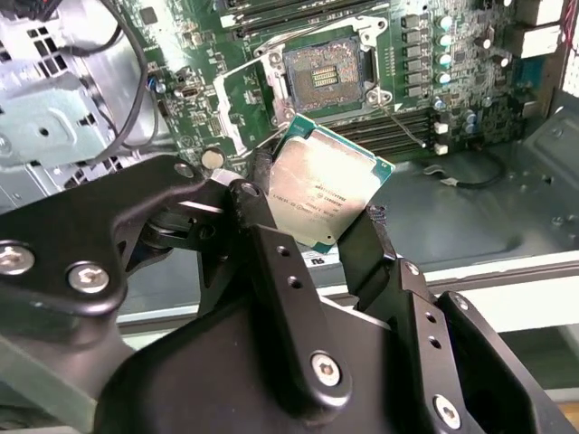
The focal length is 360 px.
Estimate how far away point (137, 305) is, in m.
0.24
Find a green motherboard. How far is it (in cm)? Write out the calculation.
Pixel: (238, 65)
Opposite edges: (157, 86), (530, 86)
Size in pixels = 530 - 157 = 373 px
Real size ≈ 30.2 cm
Distance = focal length × real size / size in pixels = 360 × 30.2 / 373 = 29.1 cm
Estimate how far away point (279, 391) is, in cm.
6.2
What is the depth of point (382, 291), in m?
0.12
